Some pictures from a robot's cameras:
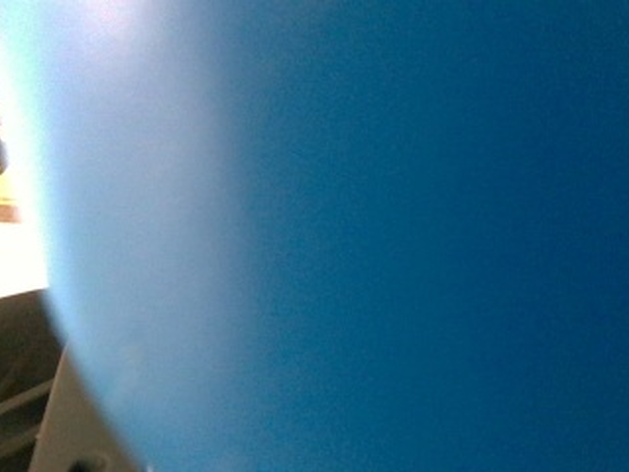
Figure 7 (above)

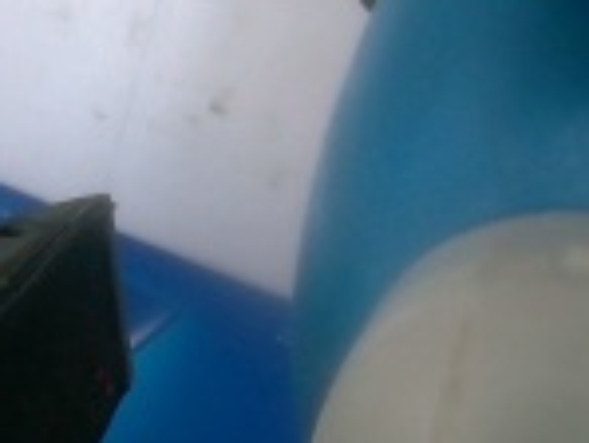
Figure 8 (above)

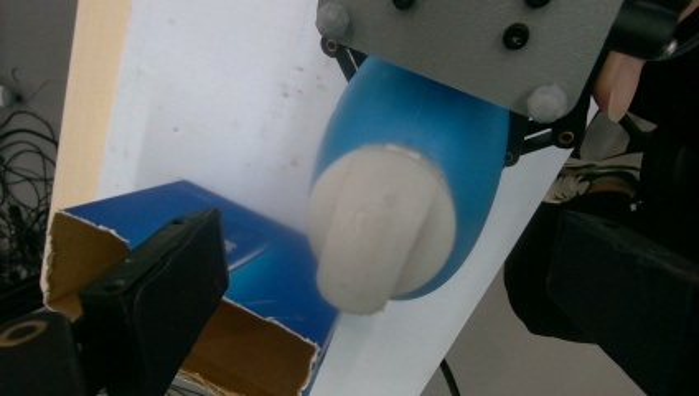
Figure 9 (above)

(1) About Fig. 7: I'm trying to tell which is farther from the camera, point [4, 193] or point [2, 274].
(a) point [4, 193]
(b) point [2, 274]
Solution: a
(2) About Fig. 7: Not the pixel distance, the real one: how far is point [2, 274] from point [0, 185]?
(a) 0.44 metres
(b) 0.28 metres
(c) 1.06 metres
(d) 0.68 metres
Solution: a
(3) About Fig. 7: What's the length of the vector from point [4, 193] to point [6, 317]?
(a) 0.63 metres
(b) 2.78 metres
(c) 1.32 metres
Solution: c
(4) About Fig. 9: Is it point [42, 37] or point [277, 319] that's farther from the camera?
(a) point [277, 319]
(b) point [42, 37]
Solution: b
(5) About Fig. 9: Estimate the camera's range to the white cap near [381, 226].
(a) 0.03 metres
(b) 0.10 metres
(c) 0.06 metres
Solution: c
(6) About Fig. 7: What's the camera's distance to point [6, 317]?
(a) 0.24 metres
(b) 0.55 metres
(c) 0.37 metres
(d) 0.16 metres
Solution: c
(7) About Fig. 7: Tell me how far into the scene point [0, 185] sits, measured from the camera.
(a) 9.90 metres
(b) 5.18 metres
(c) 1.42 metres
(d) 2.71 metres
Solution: c
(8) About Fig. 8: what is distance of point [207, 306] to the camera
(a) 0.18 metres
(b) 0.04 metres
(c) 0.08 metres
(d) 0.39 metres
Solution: d
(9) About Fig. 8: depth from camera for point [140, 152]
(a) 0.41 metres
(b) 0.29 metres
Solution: a
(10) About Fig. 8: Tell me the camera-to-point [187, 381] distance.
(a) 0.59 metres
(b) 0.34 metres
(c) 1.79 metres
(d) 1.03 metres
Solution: b
